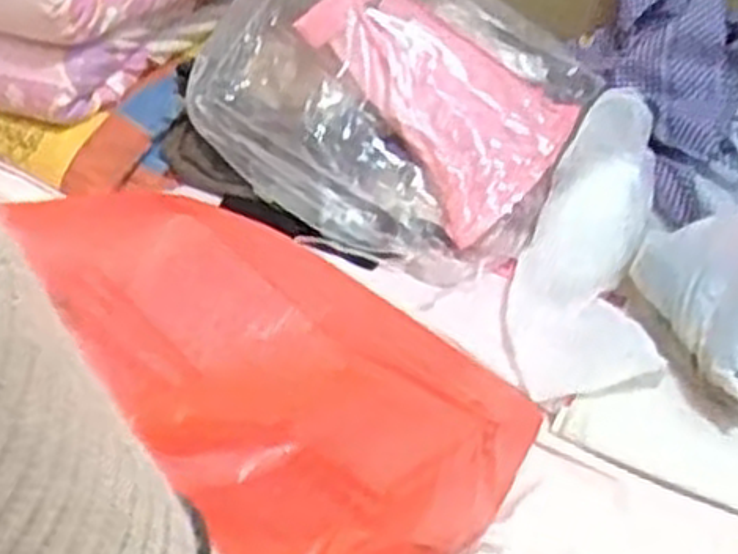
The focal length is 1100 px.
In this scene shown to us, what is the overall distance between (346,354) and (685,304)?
379 mm

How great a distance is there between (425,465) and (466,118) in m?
0.553

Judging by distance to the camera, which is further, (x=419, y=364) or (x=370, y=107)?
(x=370, y=107)

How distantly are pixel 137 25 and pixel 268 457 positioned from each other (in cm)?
74.5

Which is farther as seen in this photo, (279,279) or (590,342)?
(590,342)

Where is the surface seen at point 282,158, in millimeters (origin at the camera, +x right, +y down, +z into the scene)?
(-91, -126, 1154)

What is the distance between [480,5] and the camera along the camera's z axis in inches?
49.35

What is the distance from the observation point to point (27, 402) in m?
0.248

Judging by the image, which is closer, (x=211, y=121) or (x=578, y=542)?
(x=578, y=542)

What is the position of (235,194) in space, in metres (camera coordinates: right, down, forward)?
(-0.145, -0.090, 1.182)

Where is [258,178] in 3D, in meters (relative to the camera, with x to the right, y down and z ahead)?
(-0.118, -0.105, 1.168)

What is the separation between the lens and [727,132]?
114.8 cm

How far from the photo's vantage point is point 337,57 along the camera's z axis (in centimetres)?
117.3

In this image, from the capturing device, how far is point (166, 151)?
1205mm

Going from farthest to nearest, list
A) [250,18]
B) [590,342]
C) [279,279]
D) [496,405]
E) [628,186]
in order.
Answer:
[250,18] → [628,186] → [590,342] → [279,279] → [496,405]

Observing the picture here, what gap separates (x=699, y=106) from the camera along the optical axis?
3.779 ft

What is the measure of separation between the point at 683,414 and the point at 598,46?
0.471 meters

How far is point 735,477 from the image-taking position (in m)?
0.902

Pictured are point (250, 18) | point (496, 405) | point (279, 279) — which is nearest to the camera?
point (496, 405)

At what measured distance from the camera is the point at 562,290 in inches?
42.20

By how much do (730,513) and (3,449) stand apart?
2.422 feet

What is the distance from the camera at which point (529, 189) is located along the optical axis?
1.147m

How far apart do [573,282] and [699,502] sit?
0.867 feet
